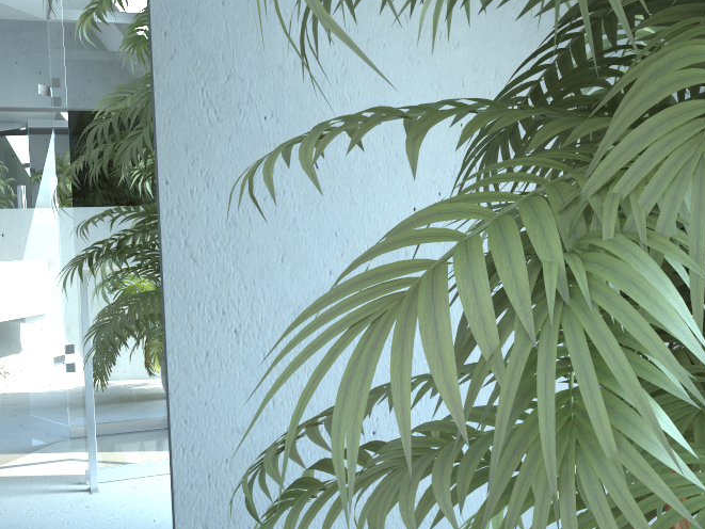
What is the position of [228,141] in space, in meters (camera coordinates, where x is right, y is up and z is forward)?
(-0.22, 0.22, 1.71)

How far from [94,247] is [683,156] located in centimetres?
128

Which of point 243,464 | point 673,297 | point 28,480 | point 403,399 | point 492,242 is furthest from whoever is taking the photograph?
point 243,464

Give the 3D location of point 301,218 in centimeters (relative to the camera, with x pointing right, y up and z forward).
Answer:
(-9, 9, 176)

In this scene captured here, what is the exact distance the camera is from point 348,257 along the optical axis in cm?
179

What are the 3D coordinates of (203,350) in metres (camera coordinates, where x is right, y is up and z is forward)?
(-0.27, -0.15, 1.70)

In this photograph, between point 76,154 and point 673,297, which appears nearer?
point 673,297

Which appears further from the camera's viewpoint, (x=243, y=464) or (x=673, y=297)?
(x=243, y=464)

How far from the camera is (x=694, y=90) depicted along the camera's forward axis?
0.90 meters

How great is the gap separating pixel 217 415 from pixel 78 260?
363mm

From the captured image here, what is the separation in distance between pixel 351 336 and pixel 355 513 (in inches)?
53.4

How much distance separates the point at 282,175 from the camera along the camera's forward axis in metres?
1.75

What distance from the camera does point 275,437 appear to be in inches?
68.9

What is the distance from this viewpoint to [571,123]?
0.70m

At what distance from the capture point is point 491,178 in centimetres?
62

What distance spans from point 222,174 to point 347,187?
0.24 m

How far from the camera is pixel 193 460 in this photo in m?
1.70

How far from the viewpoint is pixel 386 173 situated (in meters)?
1.82

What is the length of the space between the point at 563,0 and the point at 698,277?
527 millimetres

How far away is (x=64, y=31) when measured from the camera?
5.36ft

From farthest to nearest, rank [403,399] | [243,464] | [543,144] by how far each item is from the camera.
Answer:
1. [243,464]
2. [543,144]
3. [403,399]

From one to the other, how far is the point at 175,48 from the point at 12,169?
1.13 ft

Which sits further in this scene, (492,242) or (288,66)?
(288,66)
